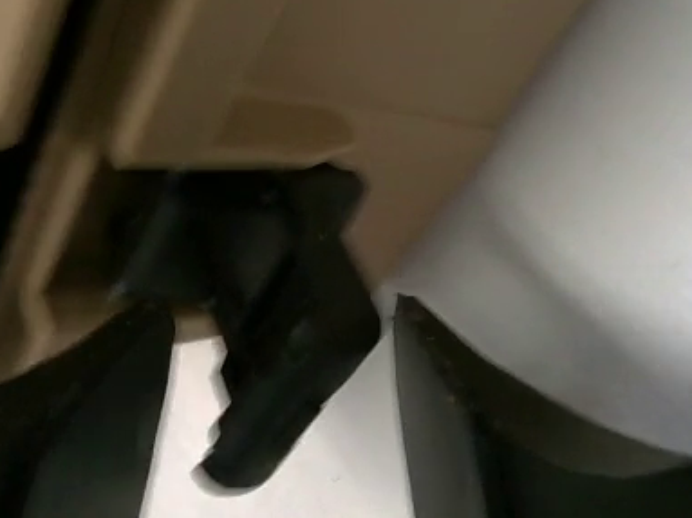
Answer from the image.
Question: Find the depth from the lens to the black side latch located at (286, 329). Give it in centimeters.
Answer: Measured from the camera, the black side latch located at (286, 329) is 15.2 centimeters away.

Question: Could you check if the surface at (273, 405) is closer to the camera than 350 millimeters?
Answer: Yes.

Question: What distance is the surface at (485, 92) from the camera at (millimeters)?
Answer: The distance between the lens and the surface at (485, 92) is 239 millimeters.

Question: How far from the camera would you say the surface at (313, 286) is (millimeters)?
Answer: In this image, the depth of the surface at (313, 286) is roughly 151 millimeters.

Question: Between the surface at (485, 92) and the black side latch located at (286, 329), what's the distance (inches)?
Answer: A string stretched from the surface at (485, 92) to the black side latch located at (286, 329) would measure 5.0 inches.

